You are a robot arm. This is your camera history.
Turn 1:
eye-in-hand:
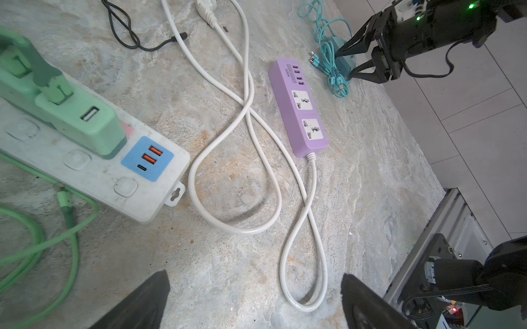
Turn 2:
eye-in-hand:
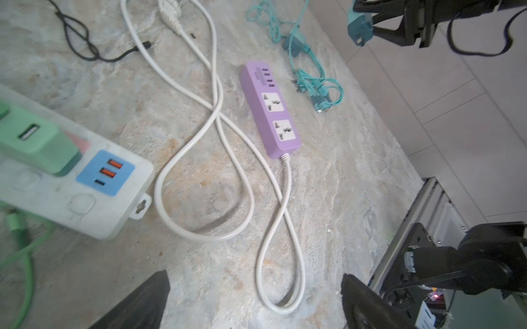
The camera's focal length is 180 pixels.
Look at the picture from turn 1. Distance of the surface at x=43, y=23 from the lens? ~204 mm.
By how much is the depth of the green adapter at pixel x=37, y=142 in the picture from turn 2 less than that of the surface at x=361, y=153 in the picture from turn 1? 257 mm.
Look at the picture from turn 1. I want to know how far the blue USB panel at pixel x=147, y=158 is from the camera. ~181 mm.
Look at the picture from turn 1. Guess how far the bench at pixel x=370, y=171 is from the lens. ~376 mm.
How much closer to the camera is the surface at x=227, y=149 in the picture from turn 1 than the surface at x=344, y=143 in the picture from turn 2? 155 mm.
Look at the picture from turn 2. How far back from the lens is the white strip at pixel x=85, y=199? ~159 mm.
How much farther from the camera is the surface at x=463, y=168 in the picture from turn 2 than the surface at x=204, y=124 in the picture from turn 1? 236 mm.
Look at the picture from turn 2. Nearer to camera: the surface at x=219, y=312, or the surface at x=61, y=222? The surface at x=61, y=222.
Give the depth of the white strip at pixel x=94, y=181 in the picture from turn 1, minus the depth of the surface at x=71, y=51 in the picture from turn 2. -70 mm.
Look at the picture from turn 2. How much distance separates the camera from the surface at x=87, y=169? ~169 mm.
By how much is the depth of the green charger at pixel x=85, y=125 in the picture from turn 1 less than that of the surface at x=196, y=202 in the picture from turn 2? 103 mm.
